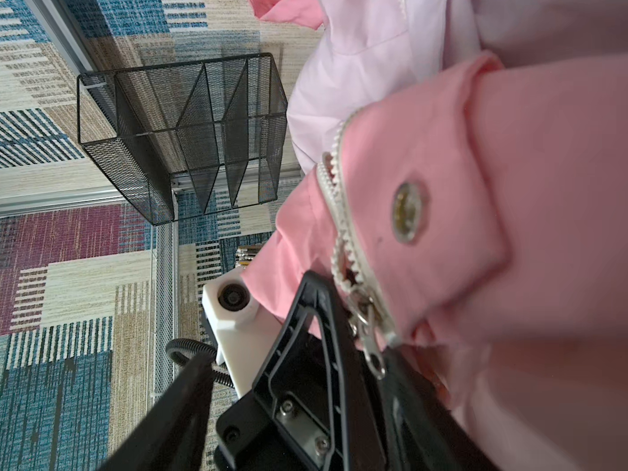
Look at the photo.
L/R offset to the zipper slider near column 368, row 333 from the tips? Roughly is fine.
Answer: Approximately 3 centimeters to the right.
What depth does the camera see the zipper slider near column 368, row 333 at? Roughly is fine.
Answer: 12 centimeters, roughly.
